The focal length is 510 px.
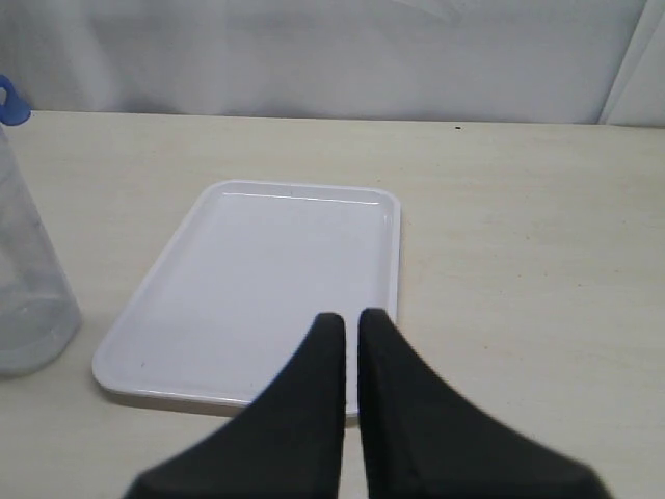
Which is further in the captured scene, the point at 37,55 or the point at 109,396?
the point at 37,55

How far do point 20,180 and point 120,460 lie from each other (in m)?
0.175

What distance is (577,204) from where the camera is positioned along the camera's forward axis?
532 mm

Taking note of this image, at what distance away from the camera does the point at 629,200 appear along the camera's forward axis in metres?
0.538

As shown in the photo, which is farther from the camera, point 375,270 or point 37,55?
point 37,55

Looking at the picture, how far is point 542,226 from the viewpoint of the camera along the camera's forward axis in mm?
498

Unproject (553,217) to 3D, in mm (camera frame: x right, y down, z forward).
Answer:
(220, -13, 510)

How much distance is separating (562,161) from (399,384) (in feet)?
1.962

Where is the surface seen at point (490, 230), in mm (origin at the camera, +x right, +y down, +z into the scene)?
(153, 0, 492)

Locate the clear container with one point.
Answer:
(26, 282)

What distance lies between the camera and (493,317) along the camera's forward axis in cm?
39.7

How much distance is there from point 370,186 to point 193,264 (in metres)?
0.212

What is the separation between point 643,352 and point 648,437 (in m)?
0.073

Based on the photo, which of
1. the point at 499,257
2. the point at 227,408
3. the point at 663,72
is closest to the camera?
the point at 227,408

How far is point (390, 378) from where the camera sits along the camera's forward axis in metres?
0.083

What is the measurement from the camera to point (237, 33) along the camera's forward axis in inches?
25.40

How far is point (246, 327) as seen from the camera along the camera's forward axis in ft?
1.269

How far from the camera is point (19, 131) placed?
66.8cm

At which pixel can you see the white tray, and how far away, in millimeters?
[261, 270], 440 millimeters
